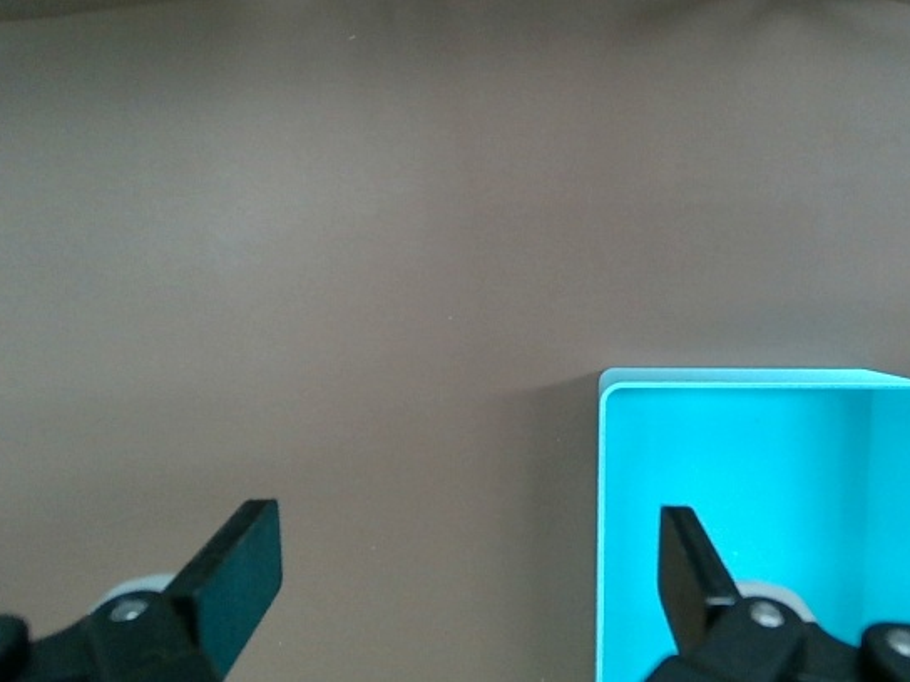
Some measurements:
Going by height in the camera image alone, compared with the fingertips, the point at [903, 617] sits lower.
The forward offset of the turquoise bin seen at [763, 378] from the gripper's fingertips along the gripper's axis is 11.3 inches.
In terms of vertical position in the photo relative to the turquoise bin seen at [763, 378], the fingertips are further down.
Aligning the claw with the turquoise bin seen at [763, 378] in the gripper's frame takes 7.4 inches to the right and 1.6 inches down.
